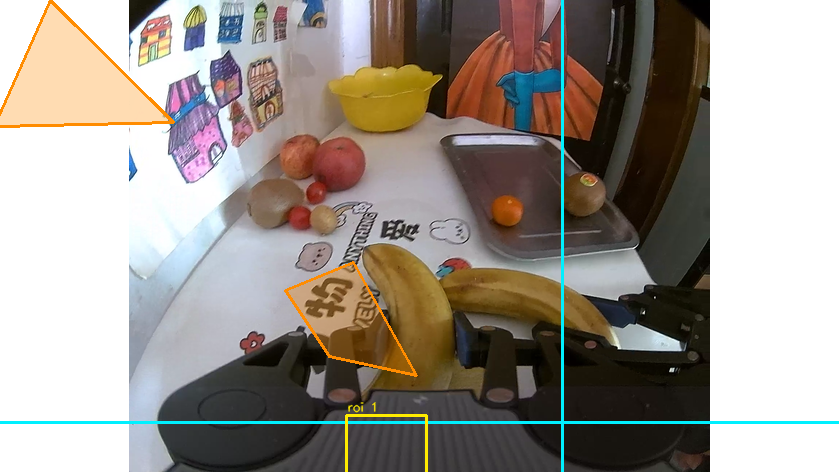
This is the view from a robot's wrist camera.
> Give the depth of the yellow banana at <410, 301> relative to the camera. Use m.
~0.143 m
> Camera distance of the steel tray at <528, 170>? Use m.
~0.370 m
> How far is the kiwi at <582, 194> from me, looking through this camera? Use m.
~0.257 m
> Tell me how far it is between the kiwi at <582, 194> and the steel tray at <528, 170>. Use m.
~0.128 m
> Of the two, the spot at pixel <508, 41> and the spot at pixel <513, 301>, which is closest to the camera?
the spot at pixel <513, 301>
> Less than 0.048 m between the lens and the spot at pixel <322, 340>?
nope
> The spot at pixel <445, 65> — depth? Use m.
~0.681 m
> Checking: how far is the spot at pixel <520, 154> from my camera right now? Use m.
~0.408 m
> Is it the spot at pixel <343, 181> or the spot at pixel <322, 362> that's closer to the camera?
the spot at pixel <322, 362>
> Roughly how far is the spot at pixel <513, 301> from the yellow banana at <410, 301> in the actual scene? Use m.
~0.070 m
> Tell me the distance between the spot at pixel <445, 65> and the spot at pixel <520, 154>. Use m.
~0.502 m
